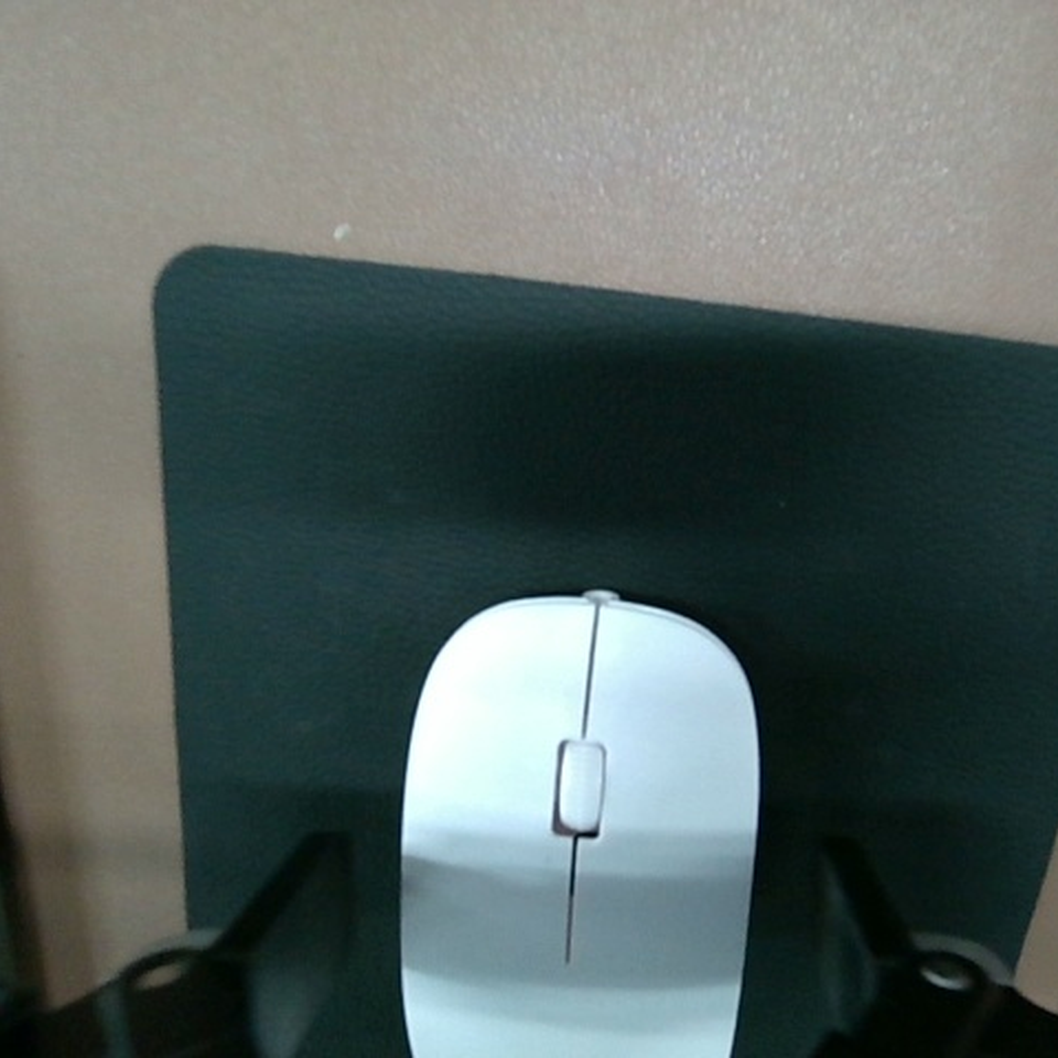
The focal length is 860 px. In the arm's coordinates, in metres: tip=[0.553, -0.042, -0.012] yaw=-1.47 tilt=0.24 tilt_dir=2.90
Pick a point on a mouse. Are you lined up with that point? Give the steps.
Mouse: pixel (578, 827)
Where the gripper would land: (583, 861)
Offset right in the picture ≈ 0.002 m
Offset up in the picture ≈ 0.019 m
Picture right, in the arm's axes = (cos(yaw), sin(yaw)) = (cos(-1.47), sin(-1.47)) = (0.101, -0.995)
Picture up, in the arm's axes = (-sin(yaw), cos(yaw)) = (0.995, 0.101)
Move = offset right · picture right + offset up · picture up = 0.002 · (0.101, -0.995) + 0.019 · (0.995, 0.101) = (0.019, 0.000) m
Goal = tip + move = (0.553, -0.042) + (0.019, 0.000) = (0.572, -0.042) m
Distance to move = √(0.019² + 0.000²) = 0.019 m
Lined up (within 0.02 m)? 0.019 < 0.02, so yes
